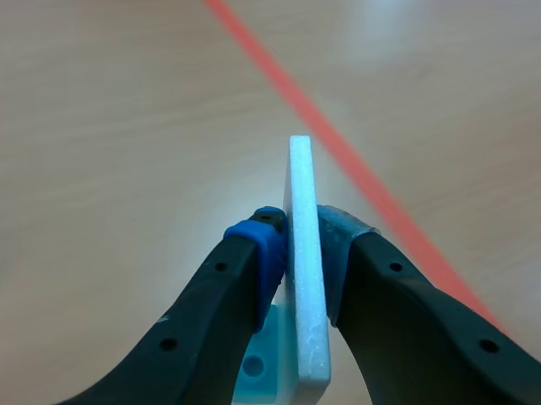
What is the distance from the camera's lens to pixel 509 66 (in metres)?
0.43

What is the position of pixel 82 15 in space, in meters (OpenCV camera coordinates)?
(-0.178, -0.177, 0.372)

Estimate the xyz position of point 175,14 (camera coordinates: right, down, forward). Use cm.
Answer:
(-9.5, -18.8, 39.6)

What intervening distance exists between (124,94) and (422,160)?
24.3cm

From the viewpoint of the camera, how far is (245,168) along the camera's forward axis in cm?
28.6

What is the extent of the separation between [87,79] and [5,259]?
166mm

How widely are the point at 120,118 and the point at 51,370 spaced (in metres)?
0.18

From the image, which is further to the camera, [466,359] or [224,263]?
[224,263]

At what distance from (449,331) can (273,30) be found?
1.279ft

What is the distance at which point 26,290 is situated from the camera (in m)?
0.21

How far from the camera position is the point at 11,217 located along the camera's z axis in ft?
0.77

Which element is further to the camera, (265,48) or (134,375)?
(265,48)

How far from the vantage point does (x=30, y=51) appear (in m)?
0.33

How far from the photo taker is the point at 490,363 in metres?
0.06

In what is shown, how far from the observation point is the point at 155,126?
29.7 cm

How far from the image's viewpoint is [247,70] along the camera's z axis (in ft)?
1.17

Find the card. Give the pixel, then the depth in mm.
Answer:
(305,259), 94 mm

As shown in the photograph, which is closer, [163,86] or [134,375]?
[134,375]
